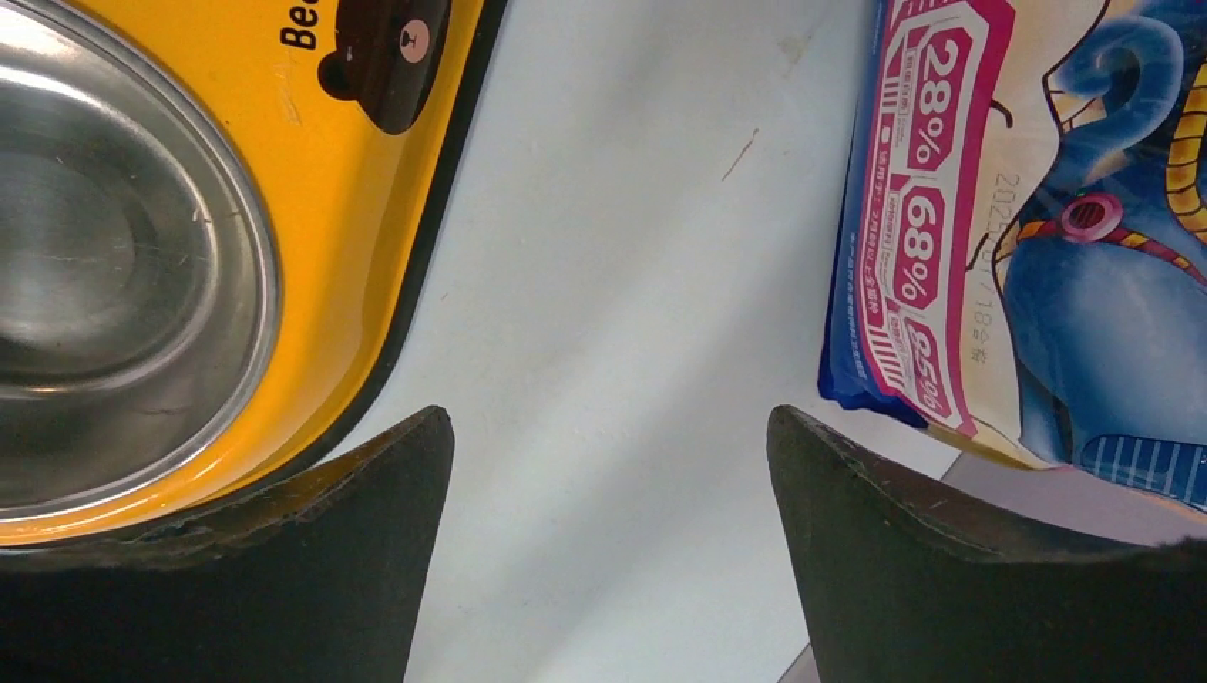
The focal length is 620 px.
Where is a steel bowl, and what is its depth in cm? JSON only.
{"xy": [140, 288], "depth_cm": 19.2}
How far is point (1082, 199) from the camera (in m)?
0.158
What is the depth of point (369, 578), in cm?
10.0
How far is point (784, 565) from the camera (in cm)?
35.4
